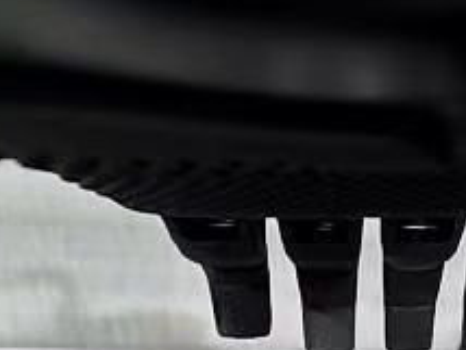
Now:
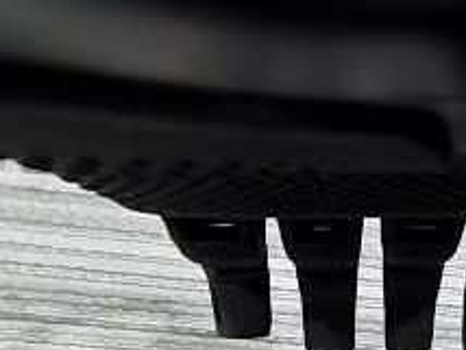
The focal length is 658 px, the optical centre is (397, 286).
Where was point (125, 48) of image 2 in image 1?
on the gripper
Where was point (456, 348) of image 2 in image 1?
hidden
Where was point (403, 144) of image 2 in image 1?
on the gripper
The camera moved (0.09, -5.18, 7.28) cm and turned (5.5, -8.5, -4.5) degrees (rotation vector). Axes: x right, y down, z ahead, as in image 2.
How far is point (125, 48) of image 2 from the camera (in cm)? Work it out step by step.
Match in image 1: it moves with the camera, so can't triangulate
Depth ≈ 5.8 cm
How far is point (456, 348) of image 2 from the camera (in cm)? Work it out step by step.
Match in image 1: hidden, so can't triangulate
Depth ≈ 62.9 cm
